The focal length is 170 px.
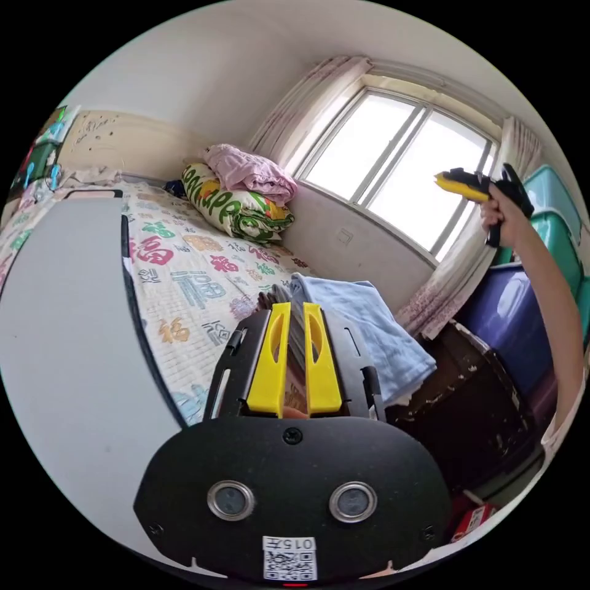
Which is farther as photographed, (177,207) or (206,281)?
(177,207)

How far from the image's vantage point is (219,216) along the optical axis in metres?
1.07

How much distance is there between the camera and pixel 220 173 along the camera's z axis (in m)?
1.08

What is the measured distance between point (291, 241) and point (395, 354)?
4.824 feet

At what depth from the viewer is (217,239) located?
1002 millimetres

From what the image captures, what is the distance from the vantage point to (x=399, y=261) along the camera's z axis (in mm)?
1157

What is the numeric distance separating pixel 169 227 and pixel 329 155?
183.8 centimetres

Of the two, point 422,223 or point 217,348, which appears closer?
point 217,348

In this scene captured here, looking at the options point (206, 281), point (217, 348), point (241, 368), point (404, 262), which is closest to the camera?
point (241, 368)

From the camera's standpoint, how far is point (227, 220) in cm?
109.1

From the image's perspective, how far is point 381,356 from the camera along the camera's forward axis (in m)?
0.41

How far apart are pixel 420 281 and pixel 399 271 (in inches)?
6.89

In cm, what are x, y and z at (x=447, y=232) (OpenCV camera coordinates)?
(130.7, -58.9, 109.7)

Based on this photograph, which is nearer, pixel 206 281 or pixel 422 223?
pixel 206 281

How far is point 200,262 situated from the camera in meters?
0.67

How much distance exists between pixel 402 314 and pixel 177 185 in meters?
2.42

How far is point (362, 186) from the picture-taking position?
1.41 meters

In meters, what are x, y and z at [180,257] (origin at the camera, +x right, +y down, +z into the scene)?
(-0.491, -0.176, 0.609)

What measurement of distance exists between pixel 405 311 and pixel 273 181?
140.7 cm

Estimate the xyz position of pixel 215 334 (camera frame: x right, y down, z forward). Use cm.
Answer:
(-22.3, 9.2, 43.0)

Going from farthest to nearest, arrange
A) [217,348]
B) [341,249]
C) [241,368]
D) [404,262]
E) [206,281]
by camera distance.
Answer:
[341,249] > [404,262] > [206,281] > [217,348] > [241,368]

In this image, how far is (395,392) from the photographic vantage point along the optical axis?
361 mm

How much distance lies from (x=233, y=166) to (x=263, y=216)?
47.6cm
